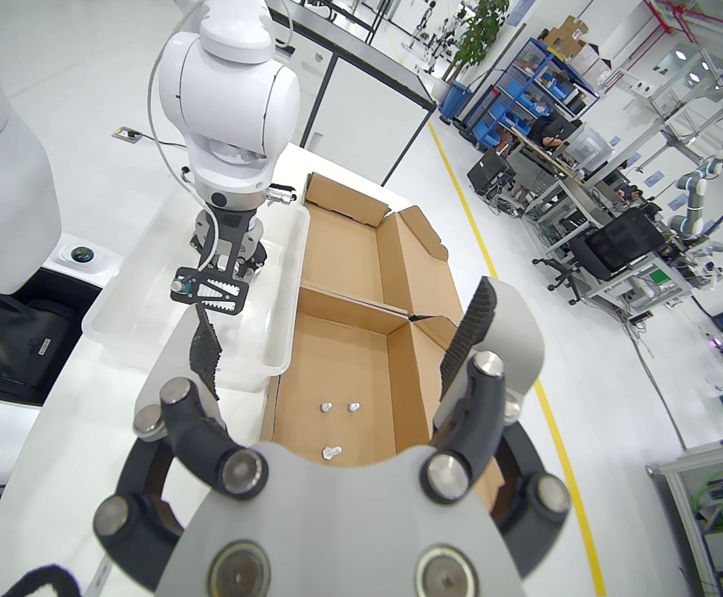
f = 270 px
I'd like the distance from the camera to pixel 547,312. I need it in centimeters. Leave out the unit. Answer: 255
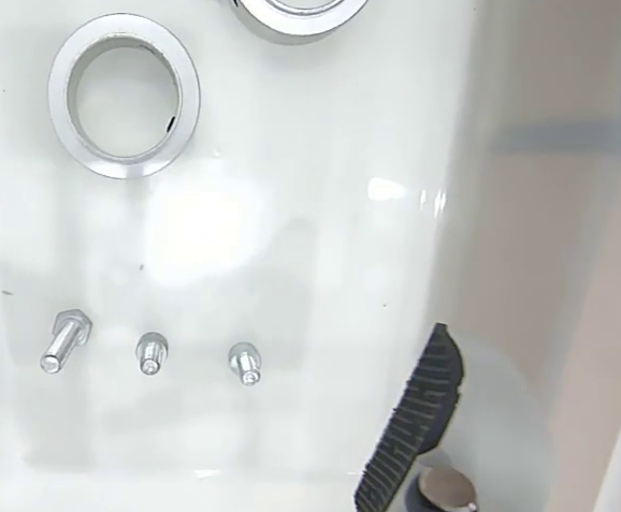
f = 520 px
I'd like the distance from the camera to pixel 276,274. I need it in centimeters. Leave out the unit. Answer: 20
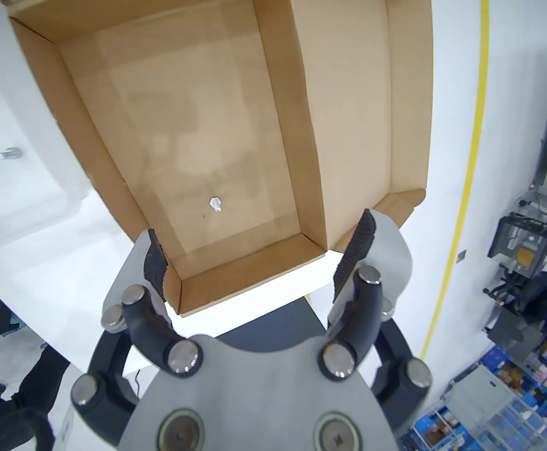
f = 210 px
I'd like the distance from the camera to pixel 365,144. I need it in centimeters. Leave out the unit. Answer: 29
